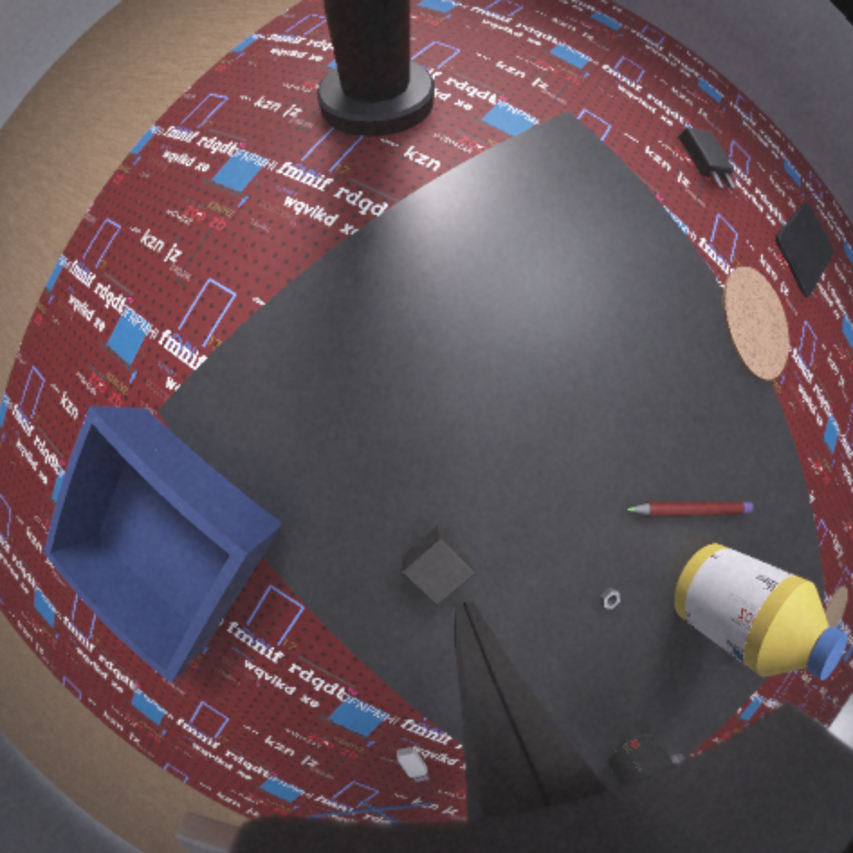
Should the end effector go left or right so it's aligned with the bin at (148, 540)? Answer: Compared with the jaws, the bin at (148, 540) is off to the left.
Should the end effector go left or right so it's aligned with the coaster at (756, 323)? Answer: Compared with the jaws, the coaster at (756, 323) is off to the right.
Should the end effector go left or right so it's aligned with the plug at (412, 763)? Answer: Compared with the jaws, the plug at (412, 763) is off to the left.
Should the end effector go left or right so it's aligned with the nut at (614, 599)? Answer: Compared with the jaws, the nut at (614, 599) is off to the right.
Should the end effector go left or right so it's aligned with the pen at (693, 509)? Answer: Compared with the jaws, the pen at (693, 509) is off to the right.
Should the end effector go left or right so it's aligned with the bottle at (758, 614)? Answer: Compared with the jaws, the bottle at (758, 614) is off to the right.
